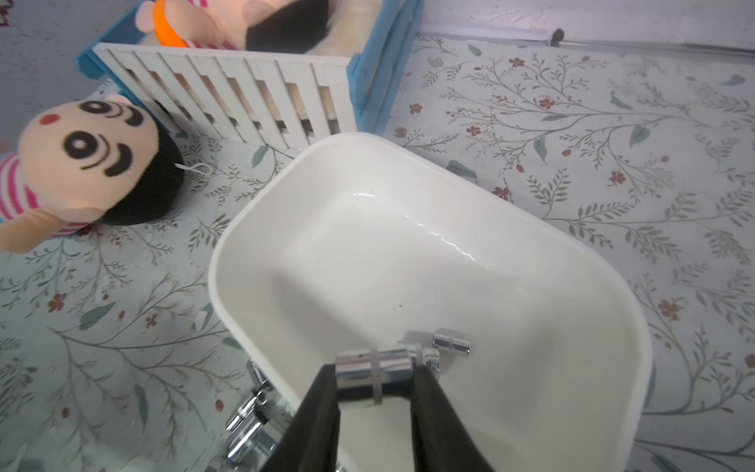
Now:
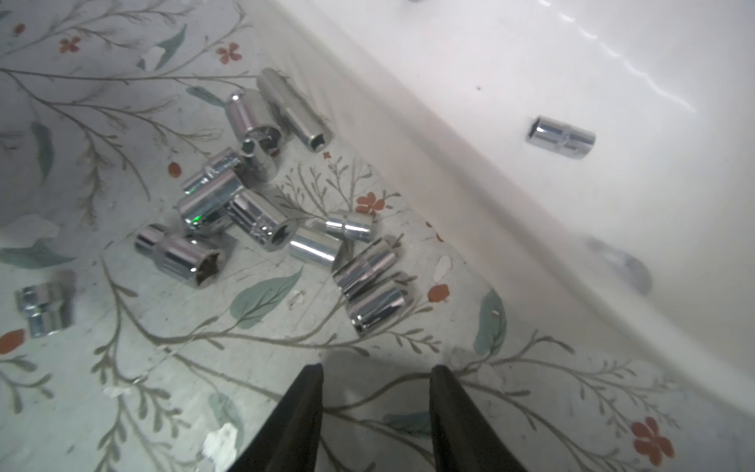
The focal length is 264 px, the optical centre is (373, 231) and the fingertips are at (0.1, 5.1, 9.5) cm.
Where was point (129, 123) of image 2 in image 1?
[190, 374]
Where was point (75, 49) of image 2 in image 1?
[154, 323]
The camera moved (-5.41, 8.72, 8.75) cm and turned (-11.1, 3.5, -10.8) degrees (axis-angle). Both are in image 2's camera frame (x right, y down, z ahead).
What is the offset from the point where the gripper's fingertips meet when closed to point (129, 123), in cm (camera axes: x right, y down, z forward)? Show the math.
Match in image 1: (190, 374)
Lens distortion: small, but non-square pixels can throw off triangulation
Estimated depth ≈ 13.4 cm
Right of the camera ≈ -12.4 cm
Down from the camera ≈ -5.1 cm
Offset = (right, down, depth) - fingertips = (-12.4, -5.1, 13.4) - (0.1, 5.1, 9.5) = (-12.5, -10.2, 3.9) cm
Between the fingers? no
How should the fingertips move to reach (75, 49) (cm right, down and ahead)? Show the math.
Match in image 1: (154, 323)
Lens distortion: small, but non-square pixels can throw off triangulation
Estimated depth ≈ 14.8 cm
Right of the camera ≈ -16.8 cm
Down from the camera ≈ -9.5 cm
Offset = (right, down, depth) - fingertips = (-16.8, -9.5, 14.8) - (0.1, 5.1, 9.5) = (-16.9, -14.6, 5.3) cm
Between the fingers? no
